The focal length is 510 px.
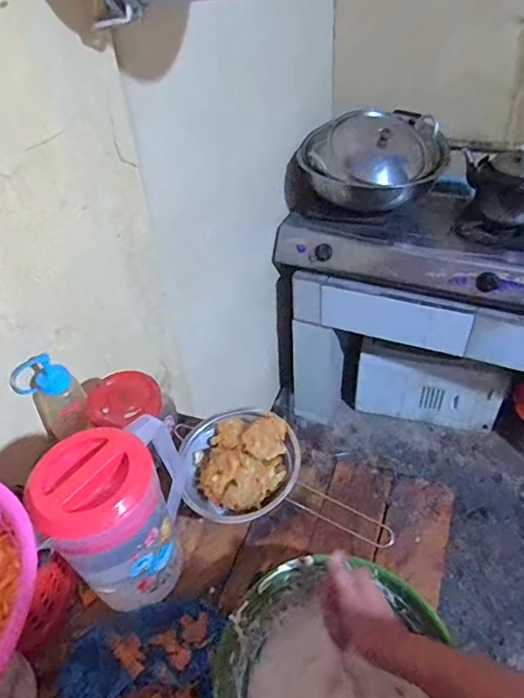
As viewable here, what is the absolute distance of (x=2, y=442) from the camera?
0.70m

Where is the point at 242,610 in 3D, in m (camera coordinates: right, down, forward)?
(-0.022, 0.288, 0.558)

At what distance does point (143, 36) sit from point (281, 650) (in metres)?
0.91

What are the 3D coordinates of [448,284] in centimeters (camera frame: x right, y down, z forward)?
(48.4, -16.7, 132.1)

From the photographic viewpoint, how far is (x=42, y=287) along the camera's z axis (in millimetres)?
713

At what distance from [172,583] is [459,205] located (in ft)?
4.15

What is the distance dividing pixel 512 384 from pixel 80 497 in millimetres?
1471

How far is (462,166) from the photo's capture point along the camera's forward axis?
54.81 inches

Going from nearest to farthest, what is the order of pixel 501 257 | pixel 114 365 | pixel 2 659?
pixel 2 659 < pixel 114 365 < pixel 501 257

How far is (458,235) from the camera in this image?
131.6cm

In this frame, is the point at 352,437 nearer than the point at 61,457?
No

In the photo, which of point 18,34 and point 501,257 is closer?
point 18,34

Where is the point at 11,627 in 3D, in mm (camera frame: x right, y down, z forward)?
(-185, 205, 374)

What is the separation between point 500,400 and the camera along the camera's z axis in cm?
166.0

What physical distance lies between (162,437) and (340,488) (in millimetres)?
296

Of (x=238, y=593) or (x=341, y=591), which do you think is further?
(x=238, y=593)

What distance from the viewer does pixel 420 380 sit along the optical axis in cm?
172.9

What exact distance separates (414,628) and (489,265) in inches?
38.55

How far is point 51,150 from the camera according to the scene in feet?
2.21

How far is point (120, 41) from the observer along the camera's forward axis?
2.706 ft

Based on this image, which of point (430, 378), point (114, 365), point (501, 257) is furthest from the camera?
point (430, 378)

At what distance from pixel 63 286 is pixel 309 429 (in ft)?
4.31

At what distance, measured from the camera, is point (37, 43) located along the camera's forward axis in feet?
2.02
